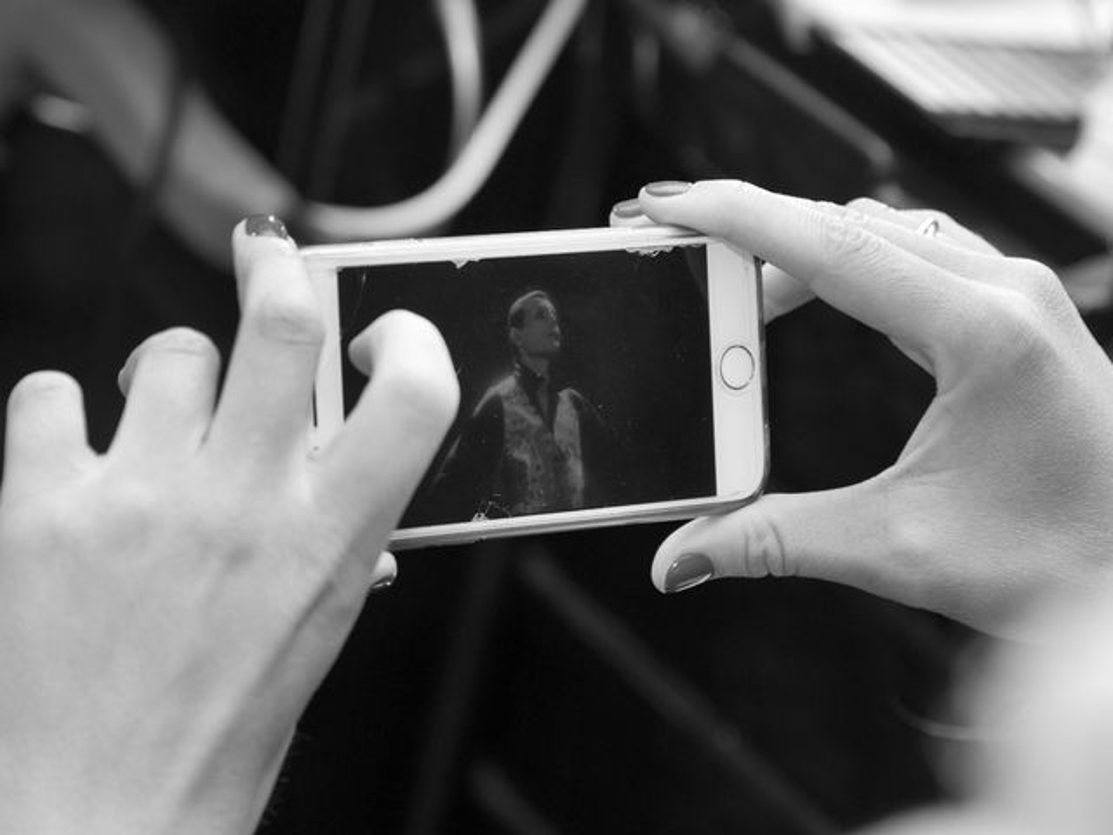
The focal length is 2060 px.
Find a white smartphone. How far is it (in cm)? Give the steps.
Position in the image: (566, 373)
Edges: (326, 341), (764, 404)
Span in the image = sqrt((764 - 326)^2 + (404 - 341)^2) = 443 px
Physical span ≈ 10.8 cm
Depth = focal length * physical span / span in the image = 2060 * 10.8 / 443 = 50.2 cm
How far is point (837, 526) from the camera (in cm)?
49.3
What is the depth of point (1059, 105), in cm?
60.7
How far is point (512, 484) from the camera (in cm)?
49.8
